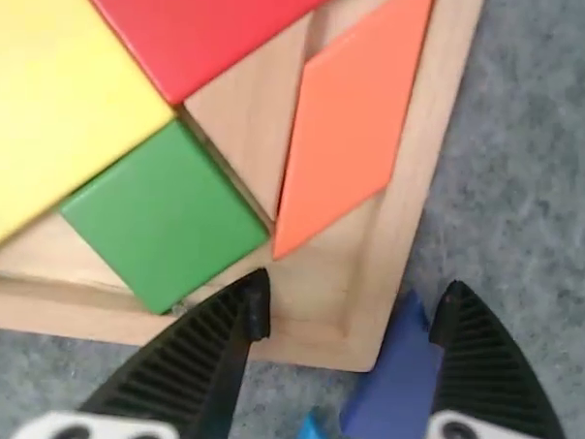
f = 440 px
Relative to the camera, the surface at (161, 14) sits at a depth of 9.1 cm.
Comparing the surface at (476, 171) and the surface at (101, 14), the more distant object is the surface at (476, 171).
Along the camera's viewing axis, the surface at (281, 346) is 12.2 cm out.
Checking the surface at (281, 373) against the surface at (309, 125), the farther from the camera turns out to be the surface at (281, 373).
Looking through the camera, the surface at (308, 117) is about 10.0 cm away.
